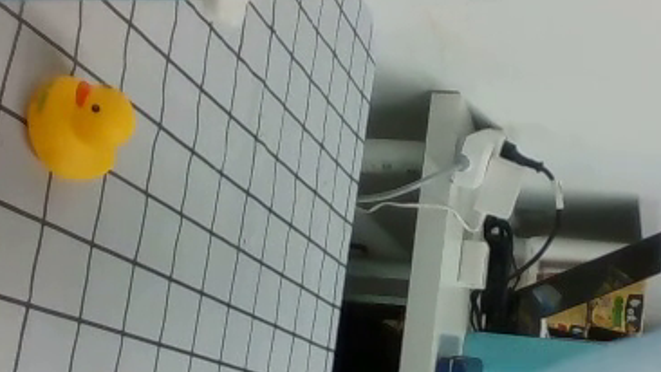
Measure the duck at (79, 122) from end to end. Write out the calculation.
Actual size ~ 4.4 cm
Endpoints: (64, 178), (90, 86)
Size in the image = sqrt((90 - 64)**2 + (178 - 86)**2) = 96 px
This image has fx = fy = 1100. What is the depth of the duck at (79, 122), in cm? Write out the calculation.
Depth = focal length * actual size / size in the image = 1100 * 4.4 / 96 = 50.4 cm
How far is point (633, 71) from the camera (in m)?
1.057
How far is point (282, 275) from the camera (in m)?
0.804
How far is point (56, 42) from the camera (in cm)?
49.6
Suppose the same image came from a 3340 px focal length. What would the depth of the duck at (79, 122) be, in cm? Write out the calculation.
Depth = focal length * actual size / size in the image = 3340 * 4.4 / 96 = 153.1 cm
